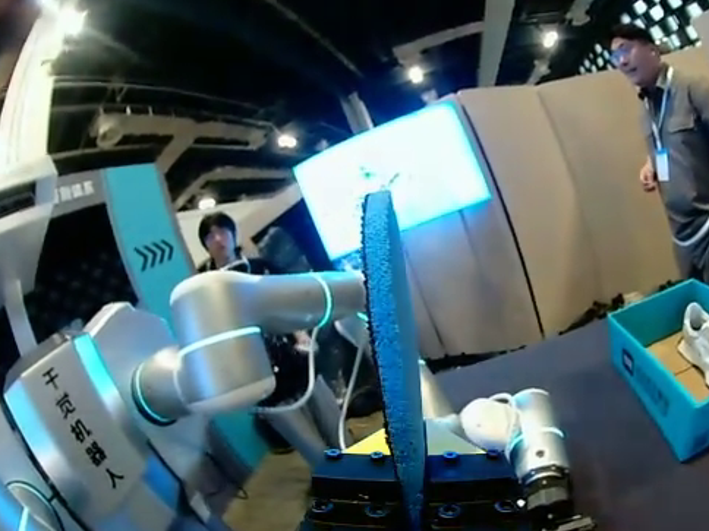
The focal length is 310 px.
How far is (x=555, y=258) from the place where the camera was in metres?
1.740

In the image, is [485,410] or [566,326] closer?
[485,410]

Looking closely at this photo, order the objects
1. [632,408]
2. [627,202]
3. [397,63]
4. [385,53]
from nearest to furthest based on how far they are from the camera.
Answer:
[632,408], [627,202], [385,53], [397,63]

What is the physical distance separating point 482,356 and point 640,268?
1.475 m

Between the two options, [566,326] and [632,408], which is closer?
[632,408]

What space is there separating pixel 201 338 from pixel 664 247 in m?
2.727

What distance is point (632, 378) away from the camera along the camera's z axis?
41.8 cm

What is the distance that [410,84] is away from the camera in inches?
177.05

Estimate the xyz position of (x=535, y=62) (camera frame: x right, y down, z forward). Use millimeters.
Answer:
(2850, -3768, 3864)

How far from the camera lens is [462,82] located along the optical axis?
4390mm

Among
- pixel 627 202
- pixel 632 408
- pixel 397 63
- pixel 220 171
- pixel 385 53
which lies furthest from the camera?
pixel 220 171

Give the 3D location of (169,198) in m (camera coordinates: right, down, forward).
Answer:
(-1.712, -0.658, 2.412)

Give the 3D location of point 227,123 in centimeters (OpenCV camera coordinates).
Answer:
(-210.3, -229.2, 429.0)

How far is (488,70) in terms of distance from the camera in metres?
4.128

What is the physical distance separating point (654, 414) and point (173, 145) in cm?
533.3

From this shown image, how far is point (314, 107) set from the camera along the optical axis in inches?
190.52

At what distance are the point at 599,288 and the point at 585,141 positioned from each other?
115.2 cm

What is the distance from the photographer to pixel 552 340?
0.778 metres

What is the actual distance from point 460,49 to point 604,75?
11.058ft

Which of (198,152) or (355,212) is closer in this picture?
(355,212)

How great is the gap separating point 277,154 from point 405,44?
2.832 m

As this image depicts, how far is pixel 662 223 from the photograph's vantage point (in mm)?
1415

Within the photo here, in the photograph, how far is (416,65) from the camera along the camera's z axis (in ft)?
14.273
